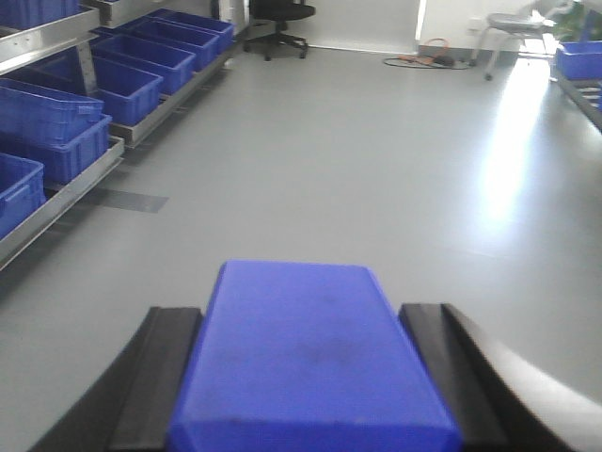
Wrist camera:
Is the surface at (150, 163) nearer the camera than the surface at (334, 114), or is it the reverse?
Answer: the surface at (150, 163)
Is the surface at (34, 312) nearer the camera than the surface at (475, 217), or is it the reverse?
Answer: the surface at (34, 312)
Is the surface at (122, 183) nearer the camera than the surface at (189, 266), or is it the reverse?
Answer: the surface at (189, 266)
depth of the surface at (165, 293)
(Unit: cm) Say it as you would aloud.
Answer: one hundred fifty-three centimetres
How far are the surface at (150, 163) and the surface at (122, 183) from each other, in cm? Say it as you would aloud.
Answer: twenty-two centimetres
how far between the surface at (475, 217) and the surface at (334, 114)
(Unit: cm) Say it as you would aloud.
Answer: one hundred thirty-one centimetres
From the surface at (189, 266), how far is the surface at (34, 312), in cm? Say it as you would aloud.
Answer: forty-nine centimetres
